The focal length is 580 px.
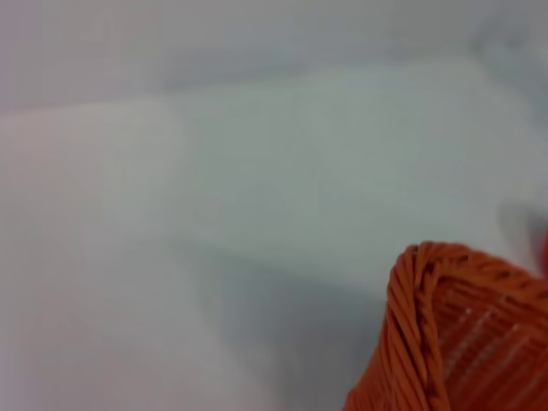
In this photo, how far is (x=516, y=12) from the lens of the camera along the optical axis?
504 mm

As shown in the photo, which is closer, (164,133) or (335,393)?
(335,393)

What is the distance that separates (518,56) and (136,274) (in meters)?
0.40

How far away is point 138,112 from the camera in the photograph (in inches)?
14.75

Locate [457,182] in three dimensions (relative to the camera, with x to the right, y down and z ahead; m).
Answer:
(0.121, -0.015, 0.385)

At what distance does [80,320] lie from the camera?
0.906ft

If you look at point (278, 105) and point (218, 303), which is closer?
point (218, 303)

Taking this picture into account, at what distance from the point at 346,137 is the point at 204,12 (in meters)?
0.12

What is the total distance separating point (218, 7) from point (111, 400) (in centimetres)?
23.7

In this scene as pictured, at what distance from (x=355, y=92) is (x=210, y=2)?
13.1 centimetres

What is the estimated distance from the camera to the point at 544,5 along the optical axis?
0.51m

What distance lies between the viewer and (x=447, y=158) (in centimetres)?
40.0

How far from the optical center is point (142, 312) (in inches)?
11.19

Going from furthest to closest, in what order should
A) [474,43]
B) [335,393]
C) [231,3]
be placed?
[474,43]
[231,3]
[335,393]

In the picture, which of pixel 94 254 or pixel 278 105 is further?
pixel 278 105

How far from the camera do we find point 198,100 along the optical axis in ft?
1.30

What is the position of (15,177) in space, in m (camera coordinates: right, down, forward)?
(-0.140, -0.015, 0.319)

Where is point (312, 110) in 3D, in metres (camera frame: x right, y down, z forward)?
(0.027, -0.066, 0.406)

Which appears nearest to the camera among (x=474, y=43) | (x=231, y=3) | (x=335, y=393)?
(x=335, y=393)

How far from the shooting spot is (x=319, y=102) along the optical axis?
1.362 feet

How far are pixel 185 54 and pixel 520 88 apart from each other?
28.0cm

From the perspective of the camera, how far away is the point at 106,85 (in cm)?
36.7
